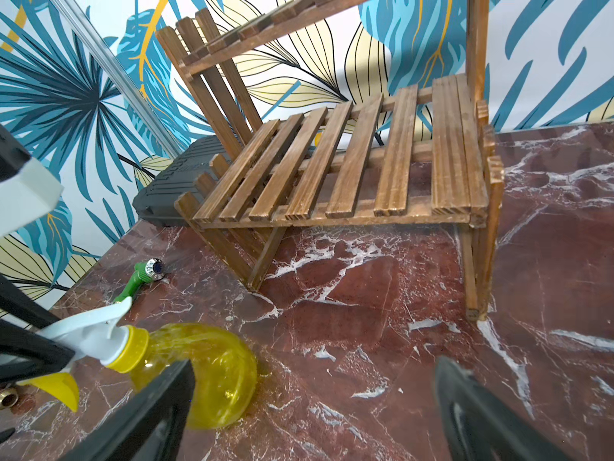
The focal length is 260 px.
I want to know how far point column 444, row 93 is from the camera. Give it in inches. ~10.9 inches
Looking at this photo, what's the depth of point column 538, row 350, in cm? ~22.9 centimetres
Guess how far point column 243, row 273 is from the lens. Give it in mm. ~380 millimetres
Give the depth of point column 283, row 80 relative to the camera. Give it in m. ~0.561 metres
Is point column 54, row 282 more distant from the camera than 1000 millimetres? no
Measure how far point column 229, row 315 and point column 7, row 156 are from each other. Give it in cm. ~30.6 centimetres
